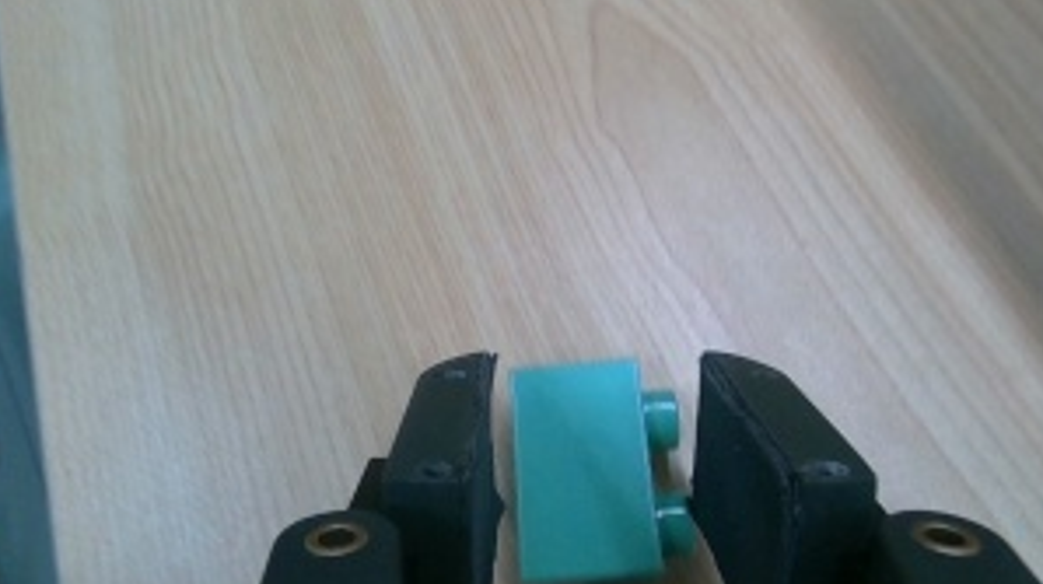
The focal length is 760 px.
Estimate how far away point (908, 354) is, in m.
0.125
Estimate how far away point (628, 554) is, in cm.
8.8
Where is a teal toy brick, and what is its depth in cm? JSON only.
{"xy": [600, 526], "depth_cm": 8.9}
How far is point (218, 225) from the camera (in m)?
0.147
